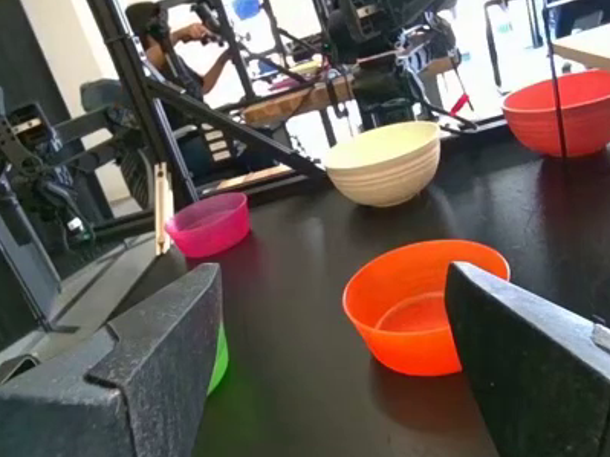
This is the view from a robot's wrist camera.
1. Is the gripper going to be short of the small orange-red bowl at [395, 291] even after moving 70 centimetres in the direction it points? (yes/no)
No.
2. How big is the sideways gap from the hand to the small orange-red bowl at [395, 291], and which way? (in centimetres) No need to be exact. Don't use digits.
Right: seven centimetres.
